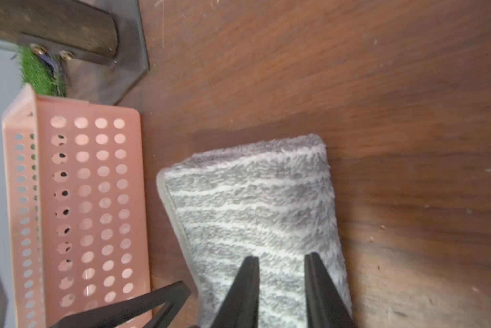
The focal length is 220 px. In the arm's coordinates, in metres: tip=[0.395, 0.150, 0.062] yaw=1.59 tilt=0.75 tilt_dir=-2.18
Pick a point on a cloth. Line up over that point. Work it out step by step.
Cloth: at (256, 208)
Going straight down, the gripper lands at: (296, 247)
Error right in the picture ≈ -0.025 m
Error up in the picture ≈ 0.013 m
Picture right, in the arm's axes = (cos(yaw), sin(yaw)) = (cos(1.59), sin(1.59)) = (-0.019, 1.000)
Picture up, in the arm's axes = (-sin(yaw), cos(yaw)) = (-1.000, -0.019)
Move = error right × picture right + error up × picture up = -0.025 × (-0.019, 1.000) + 0.013 × (-1.000, -0.019) = (-0.013, -0.025) m
Goal = tip + move = (0.395, 0.150) + (-0.013, -0.025) = (0.382, 0.125) m
Distance to move = √((-0.013)² + (-0.025)²) = 0.028 m
Lined up to begin with (within 0.02 m)? 0.028 ≥ 0.02, so no
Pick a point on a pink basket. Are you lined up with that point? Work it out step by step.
Pink basket: at (86, 208)
Going straight down, the gripper lands at: (296, 247)
Error right in the picture ≈ -0.203 m
Error up in the picture ≈ -0.015 m, after correcting for the viewing angle (in raw pixels, the point is above the landing spot)
Picture right, in the arm's axes = (cos(yaw), sin(yaw)) = (cos(1.59), sin(1.59)) = (-0.019, 1.000)
Picture up, in the arm's axes = (-sin(yaw), cos(yaw)) = (-1.000, -0.019)
Move = error right × picture right + error up × picture up = -0.203 × (-0.019, 1.000) + (-0.015) × (-1.000, -0.019) = (0.019, -0.203) m
Goal = tip + move = (0.395, 0.150) + (0.019, -0.203) = (0.414, -0.053) m
Distance to move = √(0.019² + (-0.203)²) = 0.204 m
Lined up (within 0.02 m)? 0.204 ≥ 0.02, so no
